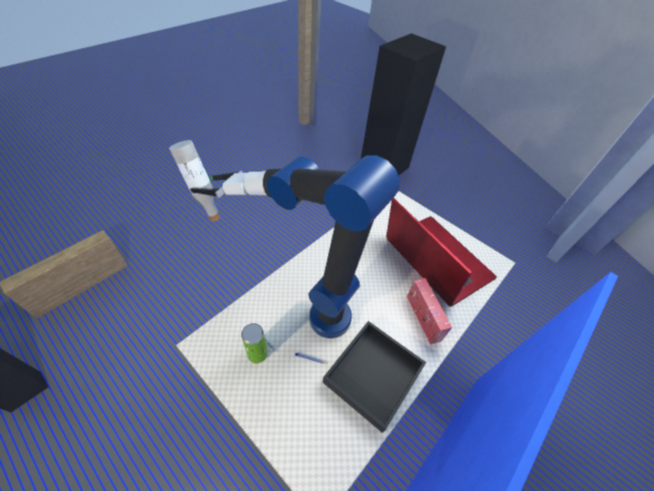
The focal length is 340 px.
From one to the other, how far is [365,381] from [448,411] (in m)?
0.973

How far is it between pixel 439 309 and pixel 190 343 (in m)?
0.686

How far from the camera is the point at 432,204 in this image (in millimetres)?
2526

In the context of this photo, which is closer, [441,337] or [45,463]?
[441,337]

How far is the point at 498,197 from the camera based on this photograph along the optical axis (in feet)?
8.591

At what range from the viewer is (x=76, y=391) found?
5.115 ft

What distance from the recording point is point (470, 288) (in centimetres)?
107.2

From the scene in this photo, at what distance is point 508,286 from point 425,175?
3.601 feet

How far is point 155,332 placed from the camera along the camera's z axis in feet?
5.772

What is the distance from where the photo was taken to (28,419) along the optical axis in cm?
147.4

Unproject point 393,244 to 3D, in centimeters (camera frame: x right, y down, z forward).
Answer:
(23.2, -0.2, 116.8)

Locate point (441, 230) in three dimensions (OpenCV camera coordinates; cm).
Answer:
(41.8, -5.4, 122.7)

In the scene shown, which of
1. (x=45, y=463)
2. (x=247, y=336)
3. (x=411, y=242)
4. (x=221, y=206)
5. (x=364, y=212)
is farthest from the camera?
(x=221, y=206)

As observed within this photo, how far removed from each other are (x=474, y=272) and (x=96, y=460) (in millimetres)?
1672

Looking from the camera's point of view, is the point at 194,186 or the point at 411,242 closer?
the point at 194,186

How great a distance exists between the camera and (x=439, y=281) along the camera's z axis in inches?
40.02

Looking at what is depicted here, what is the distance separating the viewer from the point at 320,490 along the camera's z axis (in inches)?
28.68

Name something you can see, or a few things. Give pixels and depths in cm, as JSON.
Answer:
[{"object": "laptop", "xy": [436, 256], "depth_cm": 96.6}, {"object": "bottle", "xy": [194, 174], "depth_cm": 90.4}, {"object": "box", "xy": [428, 311], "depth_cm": 93.1}, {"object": "tray", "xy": [374, 374], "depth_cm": 89.0}]
